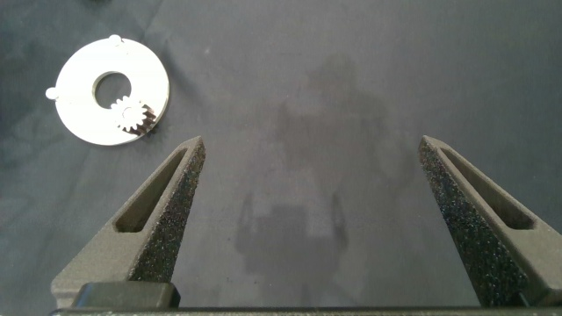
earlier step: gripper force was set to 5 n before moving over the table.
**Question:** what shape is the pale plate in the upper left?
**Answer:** it's a flat ring with small rounded tabs sticking out of its edge.

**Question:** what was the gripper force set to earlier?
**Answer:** it was set to 5 n.

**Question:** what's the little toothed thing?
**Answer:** a small gear

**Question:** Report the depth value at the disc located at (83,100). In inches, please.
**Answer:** 13.7 inches

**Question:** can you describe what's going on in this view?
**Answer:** a gripper with two open, speckled fingers is hovering over a dark, smooth surface with nothing held between them. off to the upper left there's a pale round plate with a hole in it and a little toothed part on its edge. the surface also shows some dim, darker reflections in the middle.

